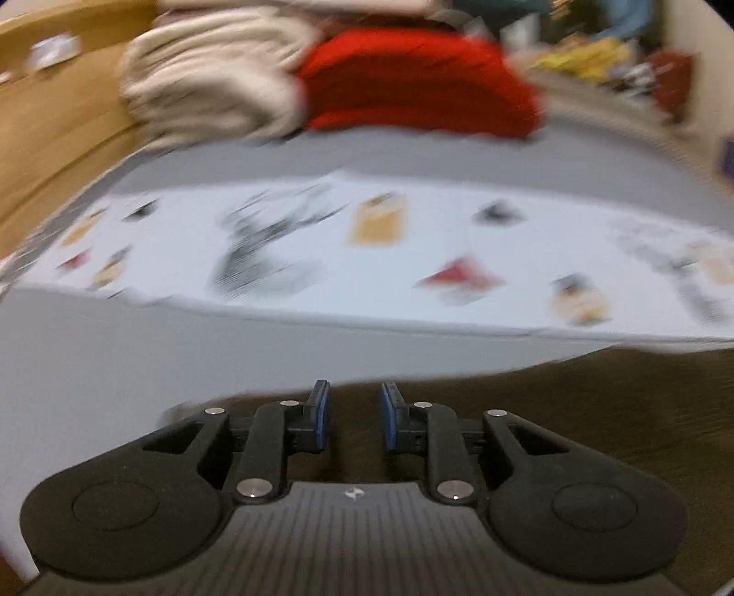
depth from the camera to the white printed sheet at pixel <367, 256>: 381 mm.
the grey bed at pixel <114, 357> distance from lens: 283 mm.
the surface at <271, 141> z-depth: 741 mm.
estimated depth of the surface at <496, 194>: 489 mm.
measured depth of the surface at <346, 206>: 466 mm.
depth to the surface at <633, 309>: 301 mm.
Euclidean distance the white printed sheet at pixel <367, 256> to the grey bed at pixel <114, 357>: 298 mm.
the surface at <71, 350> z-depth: 292 mm.
